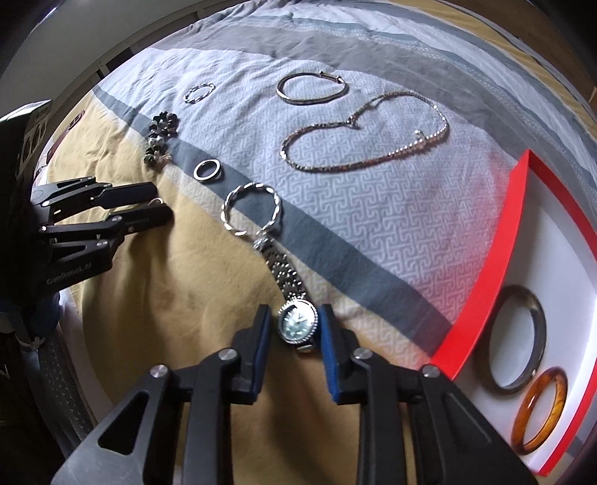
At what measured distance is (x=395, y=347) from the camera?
102 millimetres

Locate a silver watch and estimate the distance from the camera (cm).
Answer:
(297,322), 10.8 cm

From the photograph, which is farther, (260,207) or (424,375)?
(260,207)

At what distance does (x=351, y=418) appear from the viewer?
0.295ft

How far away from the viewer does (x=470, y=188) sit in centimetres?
12.8

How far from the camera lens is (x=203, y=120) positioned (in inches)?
7.17

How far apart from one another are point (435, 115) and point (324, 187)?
143mm

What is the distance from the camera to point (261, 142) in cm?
16.0

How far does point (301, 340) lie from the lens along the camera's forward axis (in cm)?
10.3

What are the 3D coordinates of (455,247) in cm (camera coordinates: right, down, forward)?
(9.9, -0.2, 11.6)

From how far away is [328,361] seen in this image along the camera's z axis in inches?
3.27

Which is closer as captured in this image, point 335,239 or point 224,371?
point 224,371

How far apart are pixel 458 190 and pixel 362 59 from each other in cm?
21.6

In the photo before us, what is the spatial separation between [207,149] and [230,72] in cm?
15.6

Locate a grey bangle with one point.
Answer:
(537,309)

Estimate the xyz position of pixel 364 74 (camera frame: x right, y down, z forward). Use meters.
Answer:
(0.076, -0.193, 0.187)

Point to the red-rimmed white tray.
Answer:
(497, 270)

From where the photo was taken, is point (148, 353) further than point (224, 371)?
Yes

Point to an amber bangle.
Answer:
[560, 394]

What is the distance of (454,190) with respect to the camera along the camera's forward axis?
0.424 ft

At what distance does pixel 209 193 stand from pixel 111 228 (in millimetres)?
74
